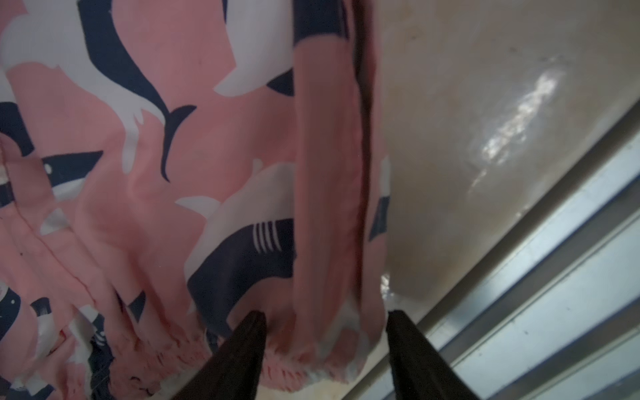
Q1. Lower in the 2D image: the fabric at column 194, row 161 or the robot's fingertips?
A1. The robot's fingertips

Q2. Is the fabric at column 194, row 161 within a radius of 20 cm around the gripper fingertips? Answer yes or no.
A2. Yes

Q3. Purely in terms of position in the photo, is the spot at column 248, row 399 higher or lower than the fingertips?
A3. Lower

